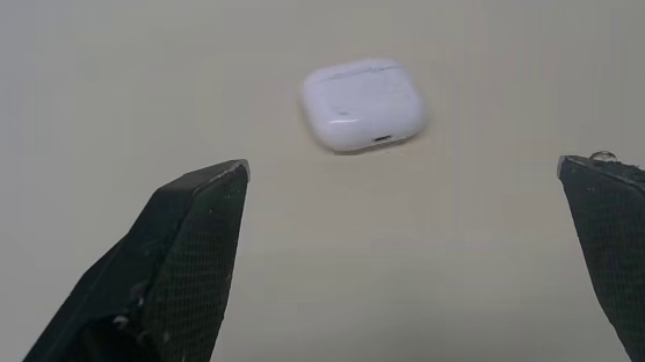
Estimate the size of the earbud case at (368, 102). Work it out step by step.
True size ~ 5.3 cm
Edges: (306, 118), (417, 91)
Apparent size = sqrt((417 - 306)**2 + (118 - 91)**2) = 114 px
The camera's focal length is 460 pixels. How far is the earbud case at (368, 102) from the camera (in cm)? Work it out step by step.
Depth = focal length * true size / apparent size = 460 * 5.3 / 114 = 21.4 cm
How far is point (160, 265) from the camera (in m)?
0.061
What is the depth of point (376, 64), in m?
0.220
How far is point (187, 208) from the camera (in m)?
0.070
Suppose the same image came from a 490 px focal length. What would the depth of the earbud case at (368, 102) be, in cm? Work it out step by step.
Depth = focal length * true size / apparent size = 490 * 5.3 / 114 = 22.8 cm
